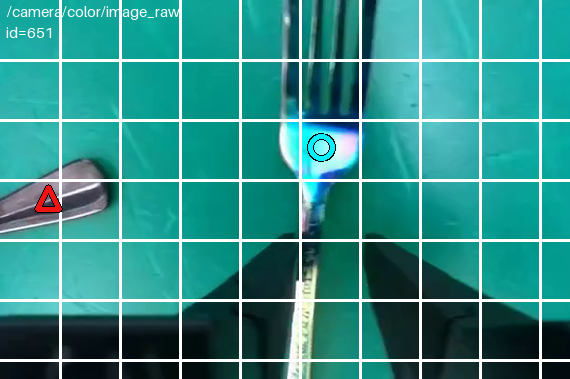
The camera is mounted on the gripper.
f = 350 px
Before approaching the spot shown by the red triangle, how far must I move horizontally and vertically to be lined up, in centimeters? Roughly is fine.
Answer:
Left by 9 centimetres, up by 2 centimetres
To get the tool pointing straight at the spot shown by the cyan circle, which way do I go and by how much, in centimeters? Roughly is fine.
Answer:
Left by 0 centimetres, up by 3 centimetres
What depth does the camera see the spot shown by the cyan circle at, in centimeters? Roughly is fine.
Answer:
9 centimetres
